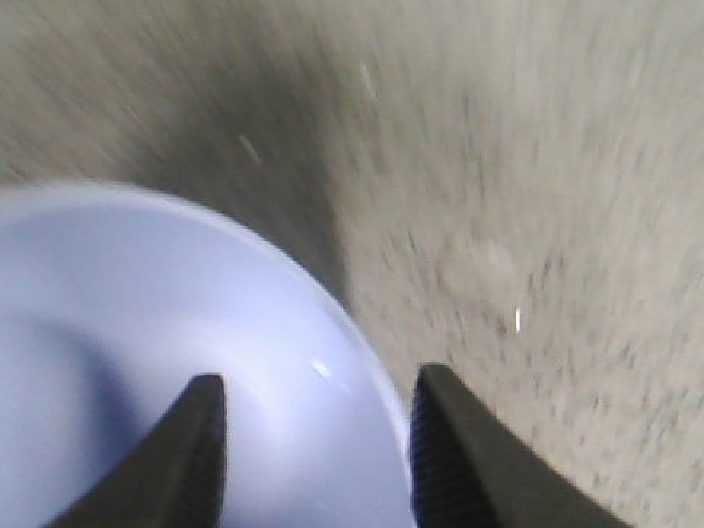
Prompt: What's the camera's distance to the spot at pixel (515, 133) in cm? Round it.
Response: Approximately 22 centimetres.

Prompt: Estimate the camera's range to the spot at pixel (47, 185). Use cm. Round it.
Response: 24 centimetres, roughly.

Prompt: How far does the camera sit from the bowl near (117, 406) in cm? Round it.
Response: I'd say 23 centimetres.

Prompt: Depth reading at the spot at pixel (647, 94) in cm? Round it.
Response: Roughly 22 centimetres from the viewpoint.

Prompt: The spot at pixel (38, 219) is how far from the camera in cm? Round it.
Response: Close to 17 centimetres.

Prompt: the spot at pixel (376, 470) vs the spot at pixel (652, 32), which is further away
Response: The spot at pixel (652, 32), it's more distant.

